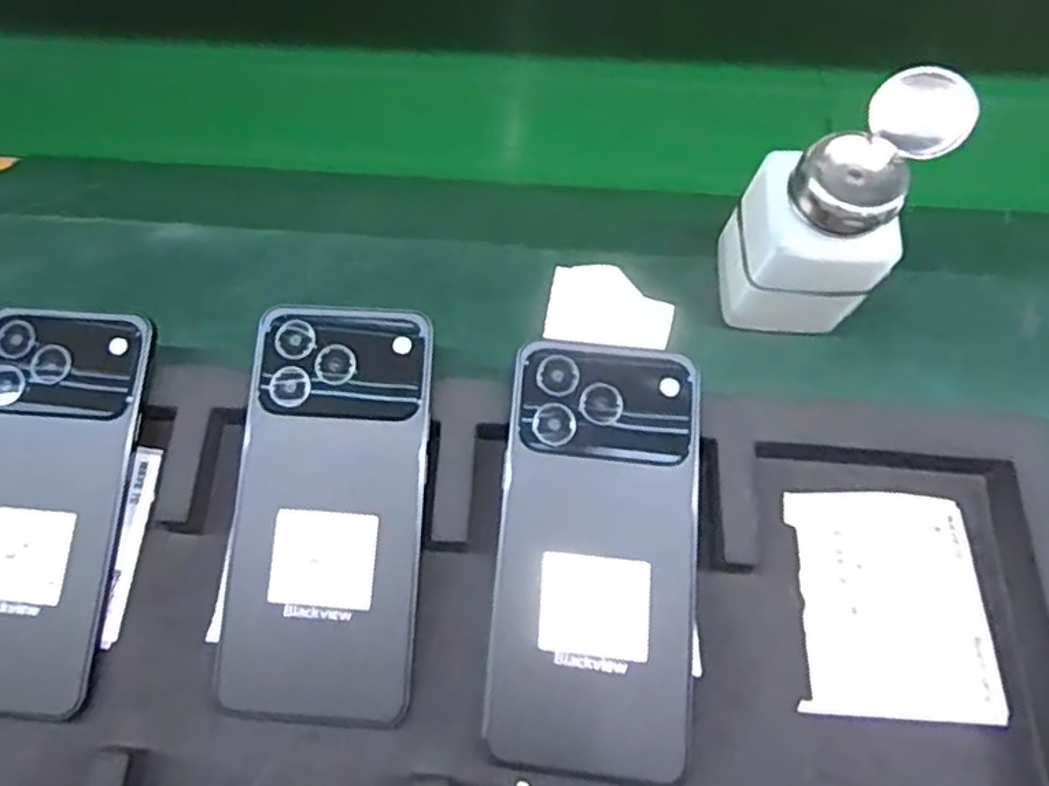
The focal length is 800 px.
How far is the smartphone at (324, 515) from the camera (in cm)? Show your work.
Opposite edges: (342, 308), (309, 719)
Actual size parallel to the image plane: about 16.8 cm
Size in the image = sqrt((342 - 309)^2 + (719 - 308)^2) = 412 px
Depth = focal length * actual size / size in the image = 800 * 16.8 / 412 = 32.6 cm
